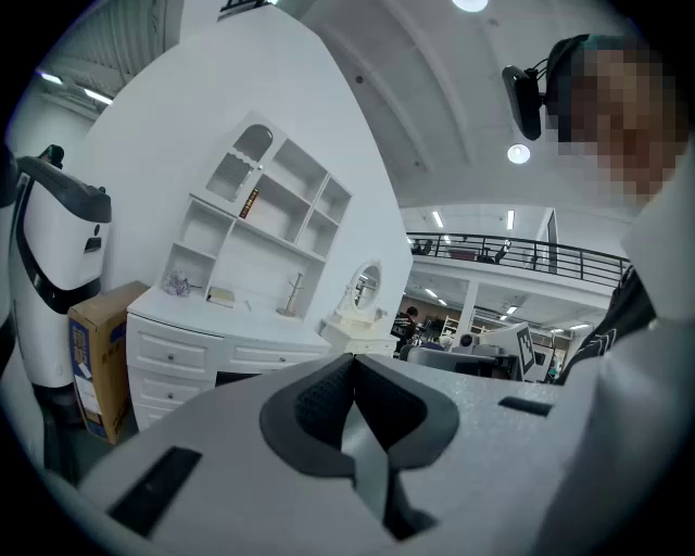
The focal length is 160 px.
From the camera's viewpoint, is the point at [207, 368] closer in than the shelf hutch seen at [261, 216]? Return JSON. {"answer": true}
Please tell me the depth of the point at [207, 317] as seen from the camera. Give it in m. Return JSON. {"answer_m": 0.549}
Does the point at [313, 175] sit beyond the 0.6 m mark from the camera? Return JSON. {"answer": true}
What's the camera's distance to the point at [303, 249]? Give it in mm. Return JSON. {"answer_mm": 1004}
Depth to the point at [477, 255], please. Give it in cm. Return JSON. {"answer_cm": 308.4}
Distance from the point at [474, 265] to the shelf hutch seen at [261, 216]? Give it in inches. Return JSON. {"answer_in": 150.3}
